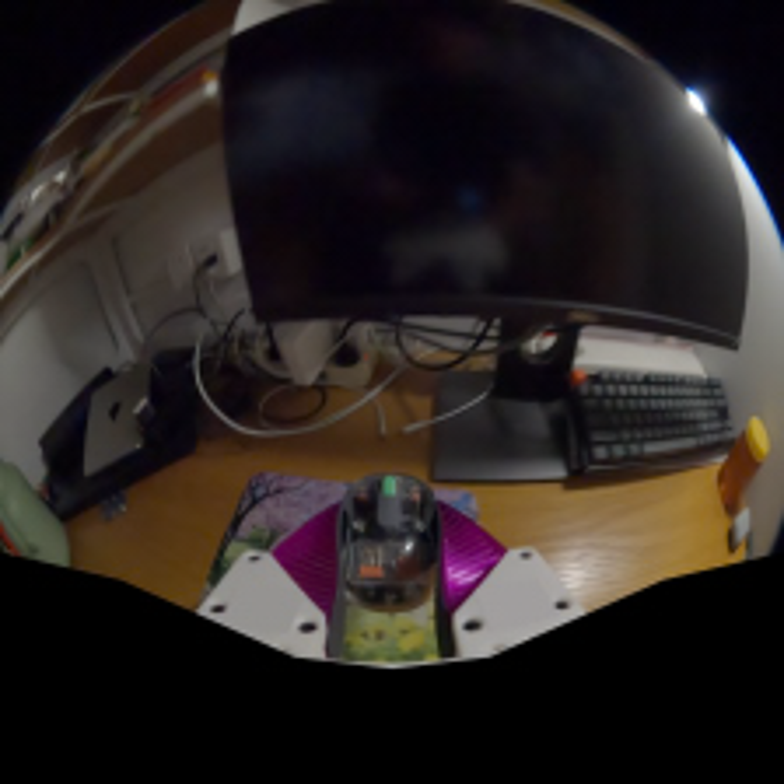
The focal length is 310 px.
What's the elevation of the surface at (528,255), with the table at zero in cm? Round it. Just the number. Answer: 23
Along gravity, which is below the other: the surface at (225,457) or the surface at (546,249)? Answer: surface at (225,457)
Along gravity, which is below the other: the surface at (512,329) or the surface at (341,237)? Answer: surface at (512,329)
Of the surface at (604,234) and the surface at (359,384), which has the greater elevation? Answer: surface at (604,234)
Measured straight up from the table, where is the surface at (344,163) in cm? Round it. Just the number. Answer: 30
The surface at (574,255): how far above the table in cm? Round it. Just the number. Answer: 23
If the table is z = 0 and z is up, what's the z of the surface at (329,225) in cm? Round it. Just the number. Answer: 26
